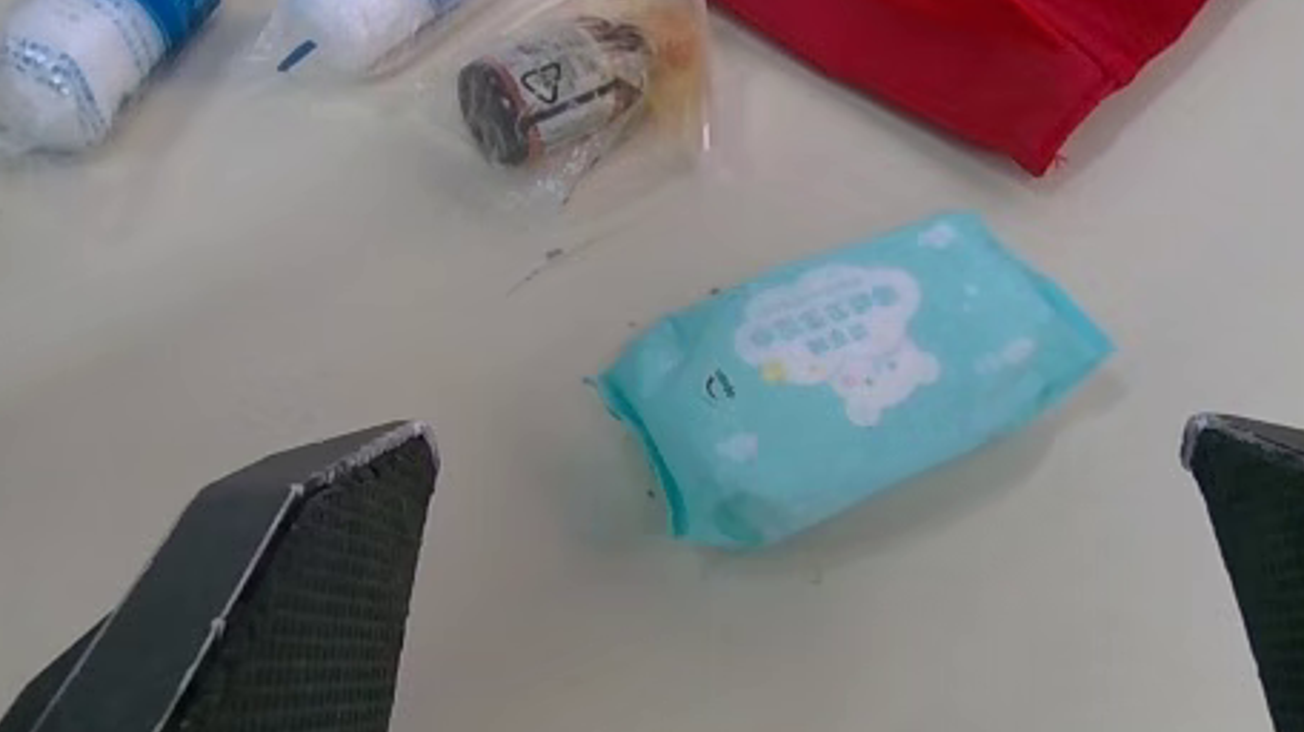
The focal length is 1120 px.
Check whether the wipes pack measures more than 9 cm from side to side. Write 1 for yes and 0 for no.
0

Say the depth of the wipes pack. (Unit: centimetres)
~21.2 cm

